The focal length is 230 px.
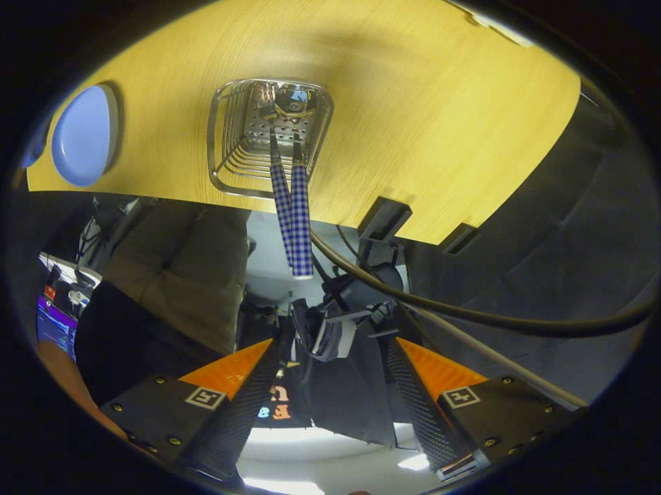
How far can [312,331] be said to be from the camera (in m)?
0.99

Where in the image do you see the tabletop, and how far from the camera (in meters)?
(443, 124), 0.200 meters

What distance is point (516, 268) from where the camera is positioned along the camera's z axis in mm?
574

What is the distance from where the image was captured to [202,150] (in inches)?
8.48

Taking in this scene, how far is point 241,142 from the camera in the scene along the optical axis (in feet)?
0.68

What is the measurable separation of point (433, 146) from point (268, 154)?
0.19m

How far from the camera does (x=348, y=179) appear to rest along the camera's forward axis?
0.27m

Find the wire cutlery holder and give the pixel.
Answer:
(266,134)

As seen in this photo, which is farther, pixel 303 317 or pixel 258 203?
pixel 303 317

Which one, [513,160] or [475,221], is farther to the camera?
[475,221]

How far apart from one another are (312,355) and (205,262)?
0.73m

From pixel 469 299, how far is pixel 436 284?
0.28 m

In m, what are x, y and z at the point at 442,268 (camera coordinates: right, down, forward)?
(0.563, 0.117, 1.037)

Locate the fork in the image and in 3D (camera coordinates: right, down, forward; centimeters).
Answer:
(281, 199), at (-3.4, -3.8, 14.9)

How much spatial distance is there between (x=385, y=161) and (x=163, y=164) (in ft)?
0.94

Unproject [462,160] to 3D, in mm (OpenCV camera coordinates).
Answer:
(171, -134, 240)

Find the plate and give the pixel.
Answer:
(83,135)

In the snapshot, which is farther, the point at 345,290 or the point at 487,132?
the point at 345,290

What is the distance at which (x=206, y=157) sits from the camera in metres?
0.22

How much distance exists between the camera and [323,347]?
0.92 m

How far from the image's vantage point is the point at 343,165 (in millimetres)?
253
